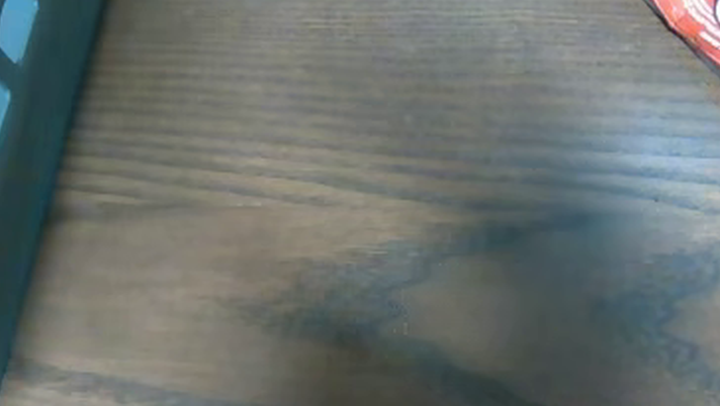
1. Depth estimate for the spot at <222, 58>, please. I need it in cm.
around 27cm
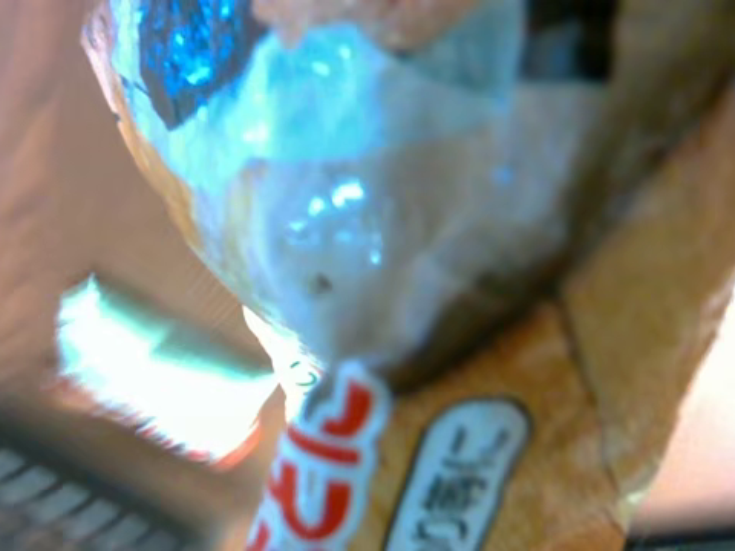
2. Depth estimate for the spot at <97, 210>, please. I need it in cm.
around 28cm
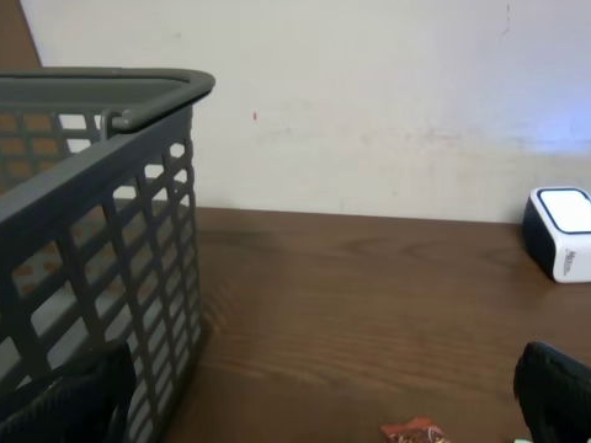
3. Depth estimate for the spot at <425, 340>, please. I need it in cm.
around 44cm
